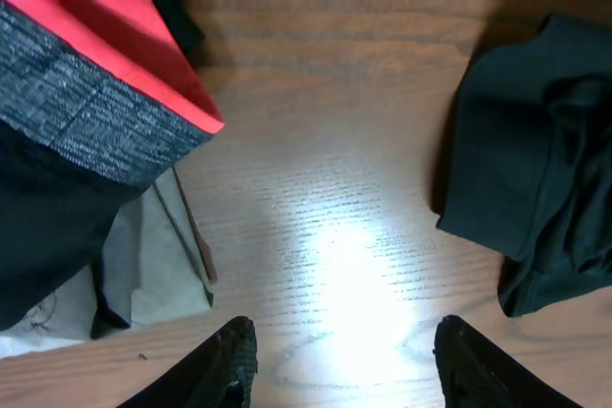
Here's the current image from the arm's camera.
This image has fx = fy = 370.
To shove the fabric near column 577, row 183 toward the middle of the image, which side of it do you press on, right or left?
right
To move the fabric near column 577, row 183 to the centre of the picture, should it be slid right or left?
left
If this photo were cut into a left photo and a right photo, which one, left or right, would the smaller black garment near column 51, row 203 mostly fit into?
left
